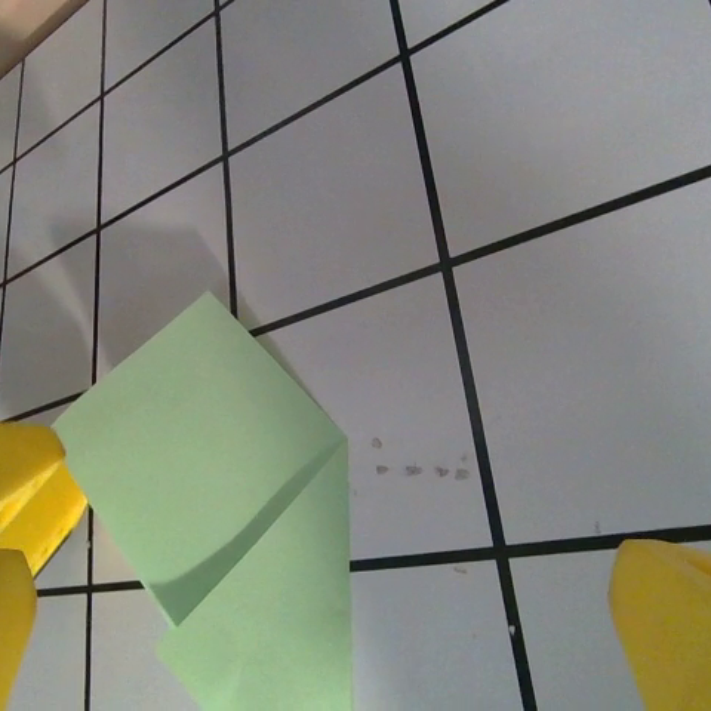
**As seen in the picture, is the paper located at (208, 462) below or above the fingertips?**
The paper located at (208, 462) appears above the fingertips in the picture.

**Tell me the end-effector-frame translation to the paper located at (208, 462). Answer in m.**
It's 0.042 m to the left, 0.071 m down and 0.127 m forward.

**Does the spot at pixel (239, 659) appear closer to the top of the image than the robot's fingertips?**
No.

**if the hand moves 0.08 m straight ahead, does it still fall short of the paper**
yes

